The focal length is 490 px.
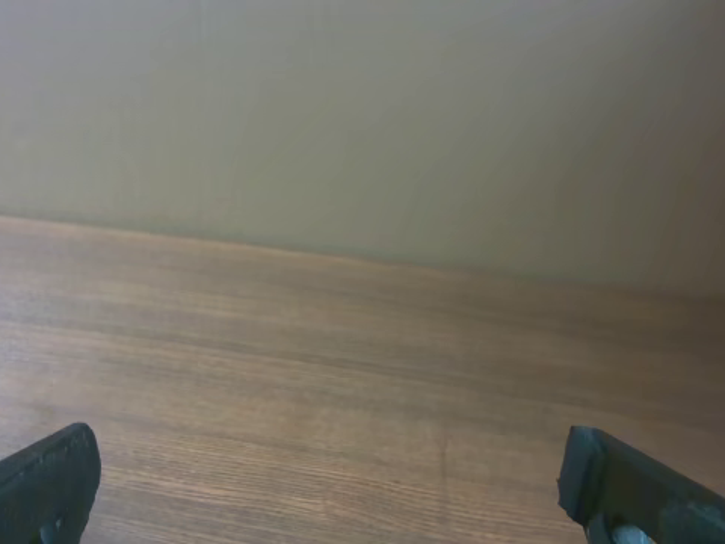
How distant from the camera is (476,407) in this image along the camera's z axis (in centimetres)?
39.5

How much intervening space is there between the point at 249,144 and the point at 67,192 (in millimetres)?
261

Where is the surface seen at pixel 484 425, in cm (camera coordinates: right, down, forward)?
(9.2, 11.6, 37.6)

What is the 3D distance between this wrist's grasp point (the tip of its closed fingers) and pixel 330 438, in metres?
0.264

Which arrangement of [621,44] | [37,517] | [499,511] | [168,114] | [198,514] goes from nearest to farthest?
[37,517] < [198,514] < [499,511] < [621,44] < [168,114]

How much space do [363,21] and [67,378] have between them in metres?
0.451

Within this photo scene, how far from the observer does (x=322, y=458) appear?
1.071 ft

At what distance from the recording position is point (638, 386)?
447mm

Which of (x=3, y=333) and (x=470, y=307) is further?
(x=470, y=307)

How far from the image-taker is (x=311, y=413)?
36.4 centimetres

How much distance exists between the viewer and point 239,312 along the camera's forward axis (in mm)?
481

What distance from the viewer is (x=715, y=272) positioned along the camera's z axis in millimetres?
639

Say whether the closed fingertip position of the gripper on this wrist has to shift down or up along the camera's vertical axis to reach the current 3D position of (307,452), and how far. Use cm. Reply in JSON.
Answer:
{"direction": "down", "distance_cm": 8.8}

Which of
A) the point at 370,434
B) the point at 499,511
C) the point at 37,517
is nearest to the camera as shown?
the point at 37,517

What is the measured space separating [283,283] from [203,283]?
87mm

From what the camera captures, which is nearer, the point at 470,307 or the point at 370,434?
the point at 370,434

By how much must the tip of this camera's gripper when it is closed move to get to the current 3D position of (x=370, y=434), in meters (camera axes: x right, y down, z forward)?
(0.011, 0.082, 0.258)

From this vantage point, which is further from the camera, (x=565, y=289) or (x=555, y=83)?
(x=565, y=289)

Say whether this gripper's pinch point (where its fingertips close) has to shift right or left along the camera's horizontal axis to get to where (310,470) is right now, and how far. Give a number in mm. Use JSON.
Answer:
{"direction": "left", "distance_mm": 29}

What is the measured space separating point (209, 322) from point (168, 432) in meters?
0.144

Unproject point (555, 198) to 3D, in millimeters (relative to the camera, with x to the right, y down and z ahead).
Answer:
(233, -89, 606)

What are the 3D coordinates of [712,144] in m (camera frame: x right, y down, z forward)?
(0.396, -0.145, 0.571)

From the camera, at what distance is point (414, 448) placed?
346mm

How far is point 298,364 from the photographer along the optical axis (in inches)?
16.39

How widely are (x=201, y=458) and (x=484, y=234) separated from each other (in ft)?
1.449

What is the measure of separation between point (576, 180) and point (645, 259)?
0.145 meters

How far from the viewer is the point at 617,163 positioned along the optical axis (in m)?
0.585
